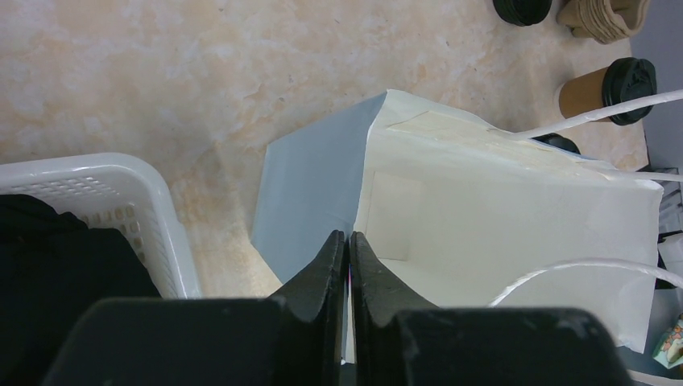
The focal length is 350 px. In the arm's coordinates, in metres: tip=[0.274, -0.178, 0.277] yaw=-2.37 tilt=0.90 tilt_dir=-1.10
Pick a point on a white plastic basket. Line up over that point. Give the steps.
White plastic basket: at (105, 186)
Where the gripper would land: (265, 205)
Gap right in the image ~ -0.140 m
Gap up in the image ~ 0.021 m
Image right, in the arm's axes = (cos(yaw), sin(yaw)) = (cos(-2.37), sin(-2.37)) = (-0.717, -0.697)
Image up, in the arm's axes = (-sin(yaw), cos(yaw)) = (0.697, -0.717)
Move = gap right * image right + gap up * image up = -0.140 * (-0.717, -0.697) + 0.021 * (0.697, -0.717) = (0.115, 0.083) m
Target = tip + move = (0.274, -0.178) + (0.115, 0.083) = (0.389, -0.095) m
Distance to move = sqrt(0.115**2 + 0.083**2) = 0.142 m
Lined up before the move (within 0.02 m)? 0.142 >= 0.02, so no
